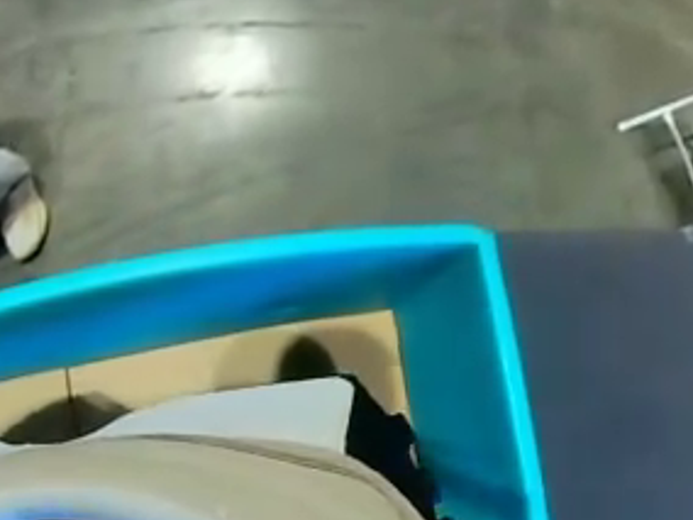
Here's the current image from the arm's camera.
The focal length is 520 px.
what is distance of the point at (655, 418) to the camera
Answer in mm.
Around 342 mm.
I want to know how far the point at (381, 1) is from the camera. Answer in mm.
I'd estimate 1426 mm.
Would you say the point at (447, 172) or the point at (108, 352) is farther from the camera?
I think the point at (447, 172).
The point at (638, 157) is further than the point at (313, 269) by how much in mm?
The point at (638, 157) is 1230 mm farther back.
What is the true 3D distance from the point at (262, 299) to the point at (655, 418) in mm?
Roughly 320 mm.
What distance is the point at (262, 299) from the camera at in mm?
Its depth is about 240 mm.
